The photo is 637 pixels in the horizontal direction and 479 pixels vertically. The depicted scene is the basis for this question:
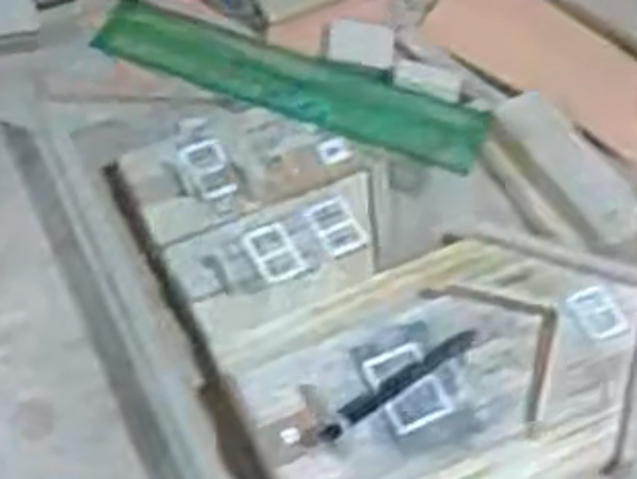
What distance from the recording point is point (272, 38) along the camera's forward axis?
785 mm

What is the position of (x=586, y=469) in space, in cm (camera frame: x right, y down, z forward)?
(13.8, 11.8, 64.1)

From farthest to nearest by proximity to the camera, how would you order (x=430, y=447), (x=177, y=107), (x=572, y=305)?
(x=177, y=107), (x=572, y=305), (x=430, y=447)

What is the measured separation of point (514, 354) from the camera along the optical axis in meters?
0.645

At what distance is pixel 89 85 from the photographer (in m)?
0.761

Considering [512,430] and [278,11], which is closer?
[512,430]

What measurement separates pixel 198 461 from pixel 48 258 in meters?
0.152

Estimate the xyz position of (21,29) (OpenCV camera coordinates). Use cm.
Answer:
(-18.4, -13.0, 77.0)

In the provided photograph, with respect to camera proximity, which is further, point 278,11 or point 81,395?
point 278,11

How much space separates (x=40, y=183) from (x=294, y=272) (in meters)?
0.165

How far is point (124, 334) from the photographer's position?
26.54 inches

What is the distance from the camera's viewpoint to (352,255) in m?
0.689

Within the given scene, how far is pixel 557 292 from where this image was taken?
2.234ft

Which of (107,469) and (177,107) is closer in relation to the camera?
(107,469)

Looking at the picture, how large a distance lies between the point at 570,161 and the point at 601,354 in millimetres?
131

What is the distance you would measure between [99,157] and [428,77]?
20.6 centimetres

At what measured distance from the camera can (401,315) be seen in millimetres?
653

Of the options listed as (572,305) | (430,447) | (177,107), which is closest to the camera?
(430,447)

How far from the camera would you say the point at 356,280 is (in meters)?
0.675

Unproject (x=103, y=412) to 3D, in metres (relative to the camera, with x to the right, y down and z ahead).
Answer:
(-0.112, 0.090, 0.656)

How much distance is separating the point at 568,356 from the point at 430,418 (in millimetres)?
88

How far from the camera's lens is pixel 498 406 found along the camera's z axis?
24.88 inches

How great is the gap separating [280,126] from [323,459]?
0.705ft
